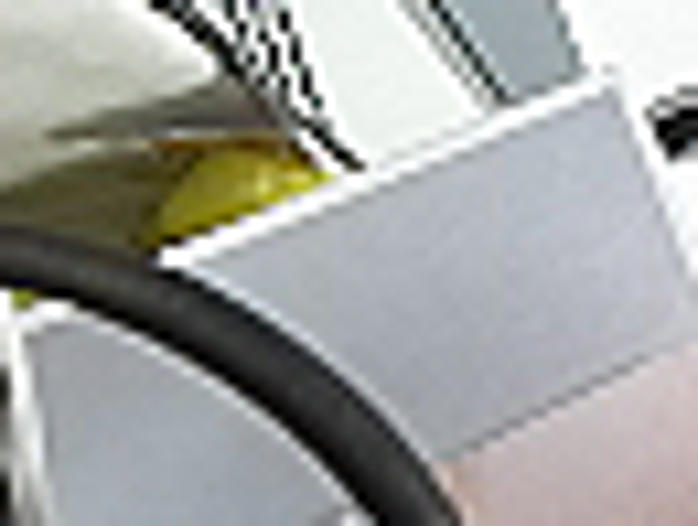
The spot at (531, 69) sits 1302 millimetres from the camera.
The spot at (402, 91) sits 1289 millimetres from the camera.
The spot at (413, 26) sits 1126 millimetres from the camera.
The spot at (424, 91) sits 1309 millimetres from the camera.
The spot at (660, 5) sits 1332 millimetres from the camera.
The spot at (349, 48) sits 1152 millimetres from the camera.
